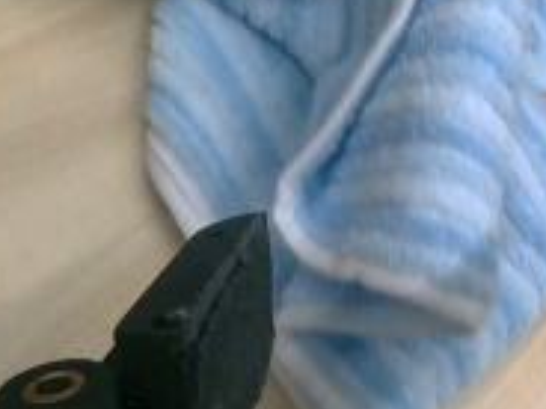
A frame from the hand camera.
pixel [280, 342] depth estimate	14.8 centimeters
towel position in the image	[410, 117]
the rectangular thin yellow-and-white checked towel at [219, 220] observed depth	Not in view
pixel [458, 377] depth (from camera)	14.4 centimeters
